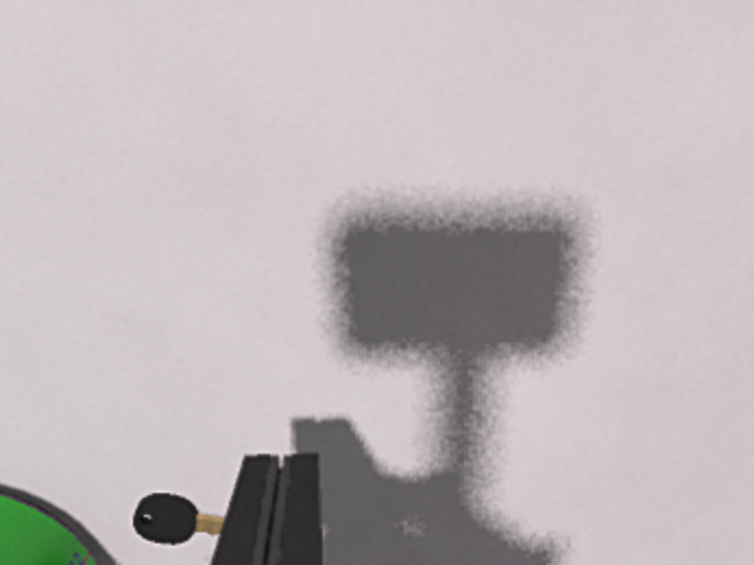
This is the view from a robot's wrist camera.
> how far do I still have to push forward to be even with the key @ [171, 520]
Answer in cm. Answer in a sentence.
The along-axis distance from the fingertips to the key @ [171, 520] works out to 2.7 cm.
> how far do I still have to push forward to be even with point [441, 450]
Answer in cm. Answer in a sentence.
The along-axis distance from the fingertips to point [441, 450] works out to 3.2 cm.
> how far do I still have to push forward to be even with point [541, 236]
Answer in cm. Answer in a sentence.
The along-axis distance from the fingertips to point [541, 236] works out to 3.4 cm.
